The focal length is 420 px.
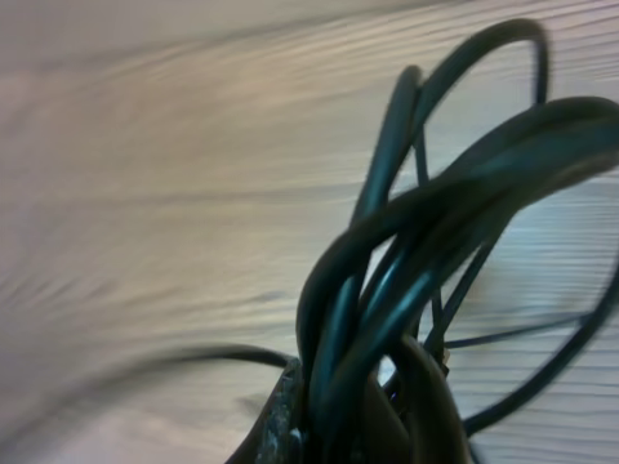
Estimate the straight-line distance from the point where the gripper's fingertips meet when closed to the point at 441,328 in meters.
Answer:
0.244

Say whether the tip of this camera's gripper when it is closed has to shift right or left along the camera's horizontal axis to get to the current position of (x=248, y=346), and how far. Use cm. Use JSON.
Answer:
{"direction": "left", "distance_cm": 6.0}

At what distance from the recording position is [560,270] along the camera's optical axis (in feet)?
0.958

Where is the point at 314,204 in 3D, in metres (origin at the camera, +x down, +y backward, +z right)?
(-0.024, -0.370, 0.005)

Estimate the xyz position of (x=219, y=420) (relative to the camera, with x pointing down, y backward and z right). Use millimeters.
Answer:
(166, -373, -77)

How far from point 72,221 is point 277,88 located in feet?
0.869

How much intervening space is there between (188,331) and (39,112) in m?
0.329

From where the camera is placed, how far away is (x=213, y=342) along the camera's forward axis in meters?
0.387

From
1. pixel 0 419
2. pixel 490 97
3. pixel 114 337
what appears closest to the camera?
pixel 490 97

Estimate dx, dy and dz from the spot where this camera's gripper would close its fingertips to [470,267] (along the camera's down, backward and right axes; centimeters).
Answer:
(-0.7, -22.1, 11.7)

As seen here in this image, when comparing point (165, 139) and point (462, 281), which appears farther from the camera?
point (165, 139)

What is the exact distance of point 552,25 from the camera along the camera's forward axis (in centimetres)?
31.7

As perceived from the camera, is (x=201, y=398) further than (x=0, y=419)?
No

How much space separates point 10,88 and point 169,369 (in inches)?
15.92

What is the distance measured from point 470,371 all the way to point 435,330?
0.039m

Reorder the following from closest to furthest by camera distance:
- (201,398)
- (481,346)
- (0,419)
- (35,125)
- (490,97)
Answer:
(481,346) → (490,97) → (201,398) → (0,419) → (35,125)

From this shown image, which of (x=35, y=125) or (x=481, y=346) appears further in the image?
(x=35, y=125)

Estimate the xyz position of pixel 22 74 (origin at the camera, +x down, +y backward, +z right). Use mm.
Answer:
(-191, -530, -345)

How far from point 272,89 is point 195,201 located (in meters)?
0.131

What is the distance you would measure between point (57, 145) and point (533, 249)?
0.502 meters

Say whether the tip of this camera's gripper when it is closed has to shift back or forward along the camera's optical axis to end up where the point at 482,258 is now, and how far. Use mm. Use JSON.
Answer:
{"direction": "forward", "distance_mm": 218}

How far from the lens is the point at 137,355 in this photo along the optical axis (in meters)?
0.414

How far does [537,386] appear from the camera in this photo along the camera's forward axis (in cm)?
28.7

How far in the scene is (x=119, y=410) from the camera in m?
0.413

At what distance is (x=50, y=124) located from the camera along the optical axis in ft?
1.645

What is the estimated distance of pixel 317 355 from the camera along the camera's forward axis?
0.081 metres

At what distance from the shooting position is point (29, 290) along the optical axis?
1.562 feet
